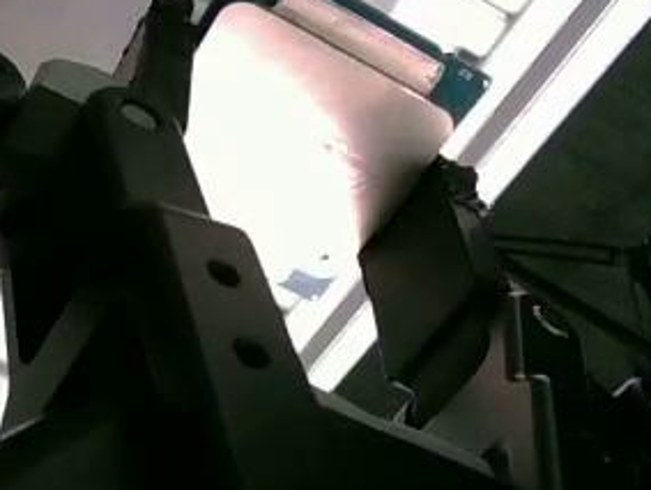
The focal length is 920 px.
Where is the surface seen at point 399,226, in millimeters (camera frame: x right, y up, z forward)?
(12, 3, 151)

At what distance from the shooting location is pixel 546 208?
134.6 cm

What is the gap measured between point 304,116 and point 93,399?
72 millimetres

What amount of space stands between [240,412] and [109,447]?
0.038 ft

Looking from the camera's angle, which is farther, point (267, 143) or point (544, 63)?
point (544, 63)

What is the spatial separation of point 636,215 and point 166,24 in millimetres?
1319

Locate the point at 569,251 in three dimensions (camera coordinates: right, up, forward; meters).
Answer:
(0.346, -0.008, 1.354)

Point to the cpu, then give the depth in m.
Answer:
[311,152], 0.144 m

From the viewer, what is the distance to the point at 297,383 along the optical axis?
0.079m

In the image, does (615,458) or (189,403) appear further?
(615,458)

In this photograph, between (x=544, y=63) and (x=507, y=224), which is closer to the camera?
(x=544, y=63)

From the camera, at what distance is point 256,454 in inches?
2.71

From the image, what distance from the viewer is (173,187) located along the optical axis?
0.096 metres

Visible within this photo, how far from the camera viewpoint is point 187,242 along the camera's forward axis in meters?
0.086

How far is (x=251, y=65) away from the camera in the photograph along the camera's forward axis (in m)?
0.134

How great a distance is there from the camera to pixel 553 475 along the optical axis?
0.089 metres

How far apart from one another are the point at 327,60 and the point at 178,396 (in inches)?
2.88

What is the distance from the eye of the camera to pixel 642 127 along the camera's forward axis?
1277mm
